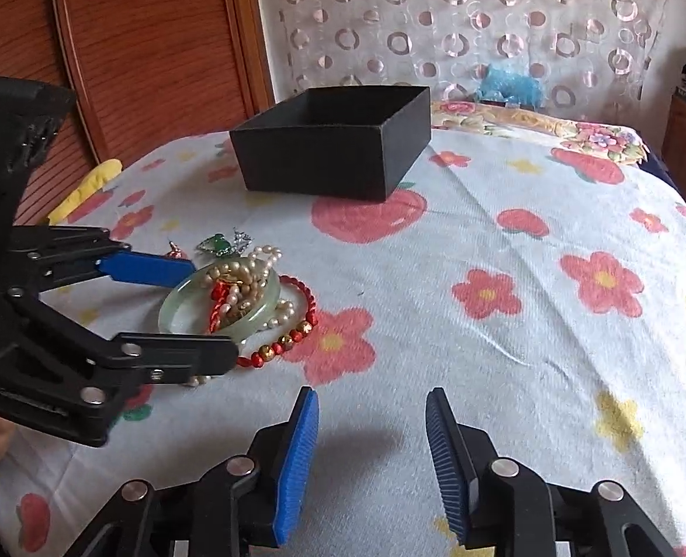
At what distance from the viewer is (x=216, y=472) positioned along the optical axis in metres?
0.069

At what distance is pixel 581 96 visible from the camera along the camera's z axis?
1468 millimetres

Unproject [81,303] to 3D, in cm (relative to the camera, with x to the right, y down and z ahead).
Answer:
(-20.1, 1.3, 22.2)

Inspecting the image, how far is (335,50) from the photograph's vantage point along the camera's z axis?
1.913 metres

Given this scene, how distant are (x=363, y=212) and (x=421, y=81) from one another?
79.52 inches

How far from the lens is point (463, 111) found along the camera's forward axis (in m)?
1.211

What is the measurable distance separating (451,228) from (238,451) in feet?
0.562

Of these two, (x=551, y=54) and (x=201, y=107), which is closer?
(x=201, y=107)

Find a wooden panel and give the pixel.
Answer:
(141, 33)

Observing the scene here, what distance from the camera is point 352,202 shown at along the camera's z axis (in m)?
0.253

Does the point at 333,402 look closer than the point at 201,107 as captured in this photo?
Yes

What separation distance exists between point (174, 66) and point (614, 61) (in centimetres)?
203.9

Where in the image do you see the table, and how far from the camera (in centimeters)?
[548,325], 14.9 centimeters

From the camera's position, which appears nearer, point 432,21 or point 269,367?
point 269,367

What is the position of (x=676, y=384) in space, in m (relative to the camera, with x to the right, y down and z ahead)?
(0.155, 0.046, 0.108)

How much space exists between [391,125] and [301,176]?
0.077 metres

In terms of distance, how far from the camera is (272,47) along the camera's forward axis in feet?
6.590

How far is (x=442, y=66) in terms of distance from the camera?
1.758 metres

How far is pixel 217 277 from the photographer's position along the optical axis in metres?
0.190
